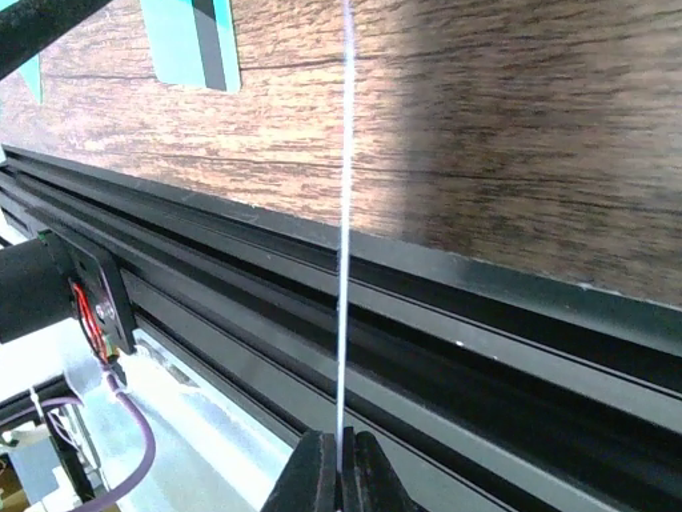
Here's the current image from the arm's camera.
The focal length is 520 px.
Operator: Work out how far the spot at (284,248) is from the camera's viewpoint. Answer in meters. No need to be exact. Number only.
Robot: 0.19
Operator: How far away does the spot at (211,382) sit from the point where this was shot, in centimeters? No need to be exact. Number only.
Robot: 25
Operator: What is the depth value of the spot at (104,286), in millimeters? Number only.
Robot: 308
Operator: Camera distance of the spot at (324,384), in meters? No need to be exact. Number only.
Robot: 0.17
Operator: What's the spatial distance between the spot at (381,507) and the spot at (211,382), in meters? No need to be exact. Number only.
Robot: 0.20
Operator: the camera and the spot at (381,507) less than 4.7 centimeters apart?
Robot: no
